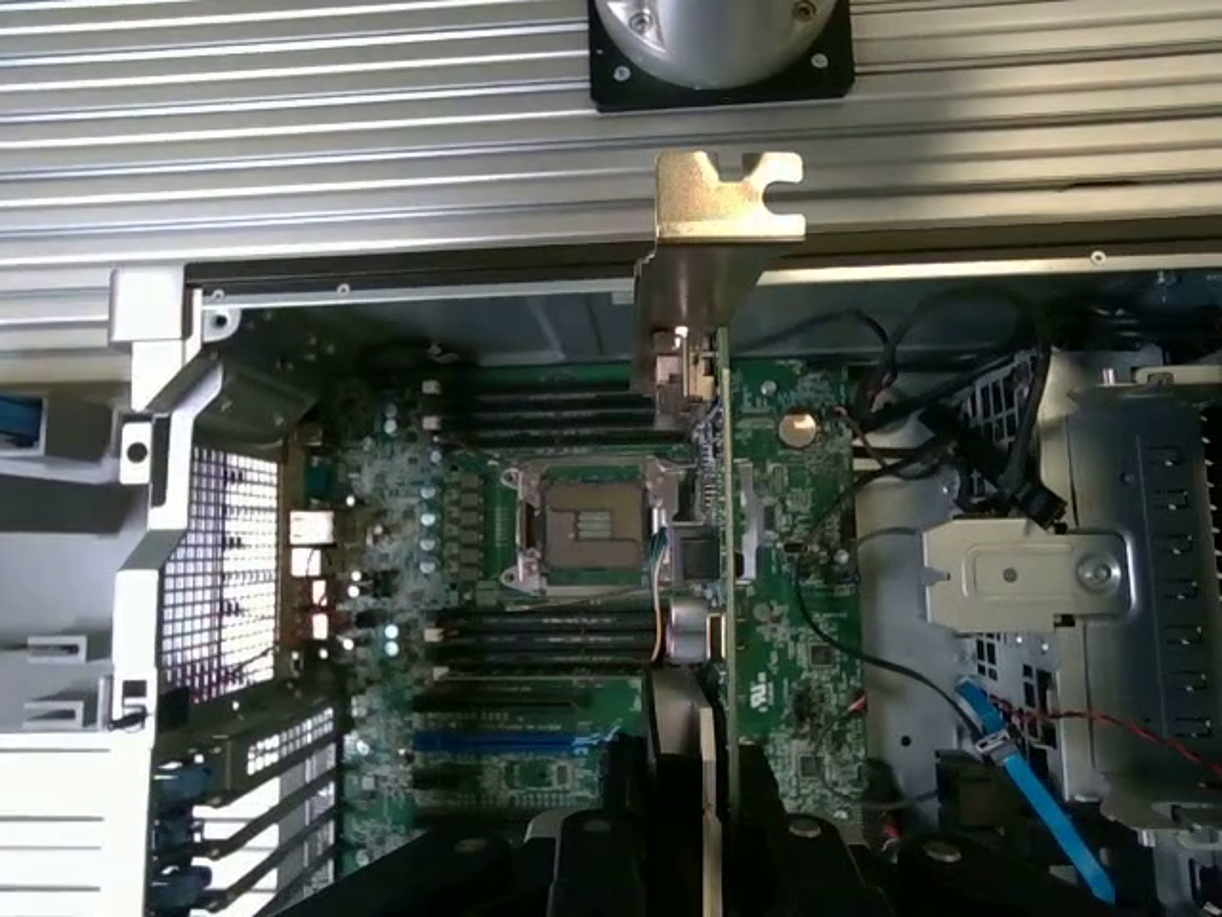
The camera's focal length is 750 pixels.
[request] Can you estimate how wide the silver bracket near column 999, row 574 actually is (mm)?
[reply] Around 47 mm
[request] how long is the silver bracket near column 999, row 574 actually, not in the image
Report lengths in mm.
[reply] Around 83 mm
